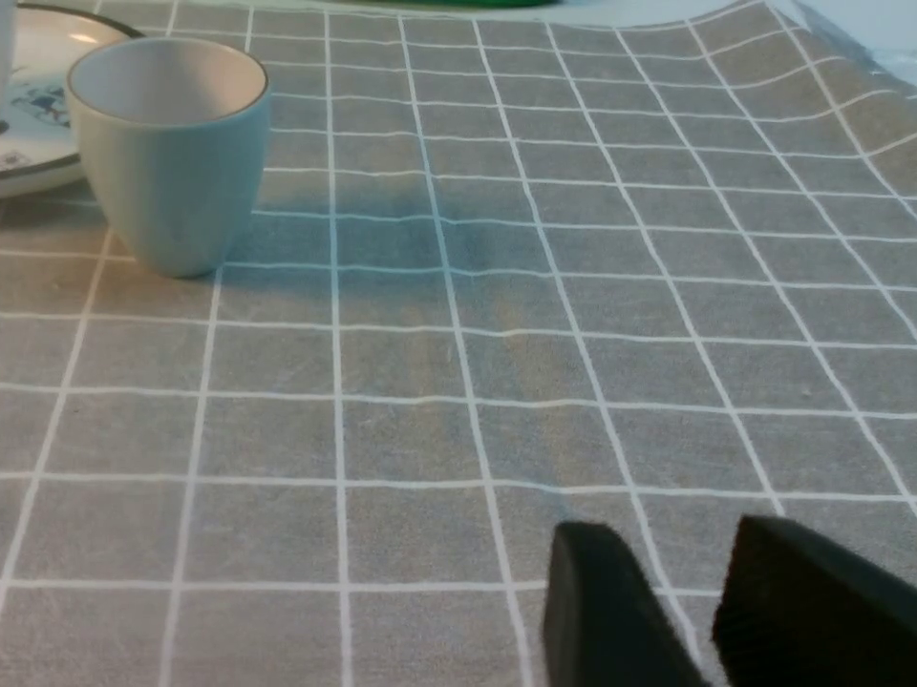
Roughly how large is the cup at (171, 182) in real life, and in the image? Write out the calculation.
Real size ≈ 9.4 cm
Endpoints: (167, 38), (174, 276)
Size in the image = √((174 - 167)² + (276 - 38)²) = 238 px
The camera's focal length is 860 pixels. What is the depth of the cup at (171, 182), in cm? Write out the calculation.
Depth = focal length · real size / size in the image = 860 · 9.4 / 238 = 34.0 cm
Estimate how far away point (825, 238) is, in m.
0.414
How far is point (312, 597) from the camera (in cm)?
25.2
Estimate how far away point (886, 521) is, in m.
0.289
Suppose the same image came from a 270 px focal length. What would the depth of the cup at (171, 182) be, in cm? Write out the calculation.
Depth = focal length · real size / size in the image = 270 · 9.4 / 238 = 10.7 cm
